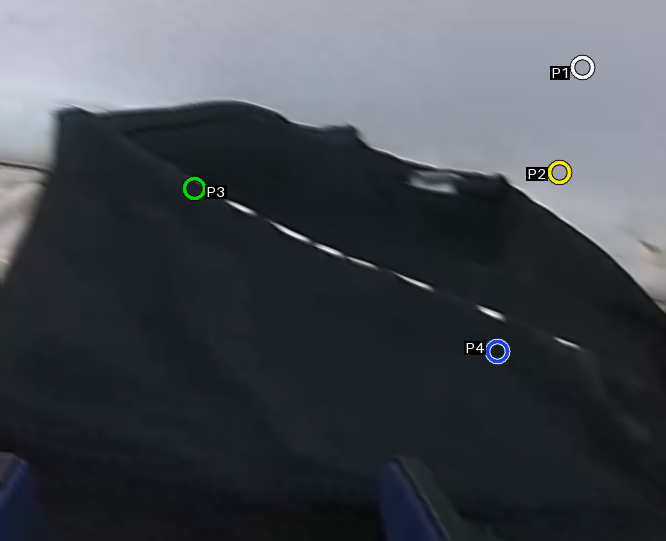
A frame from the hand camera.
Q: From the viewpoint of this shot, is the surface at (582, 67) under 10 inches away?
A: no
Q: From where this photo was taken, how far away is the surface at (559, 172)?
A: ~22.0 inches
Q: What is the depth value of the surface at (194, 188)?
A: ~14.5 inches
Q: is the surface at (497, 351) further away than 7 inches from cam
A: yes
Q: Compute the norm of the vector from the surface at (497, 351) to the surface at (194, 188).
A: ~9.0 inches
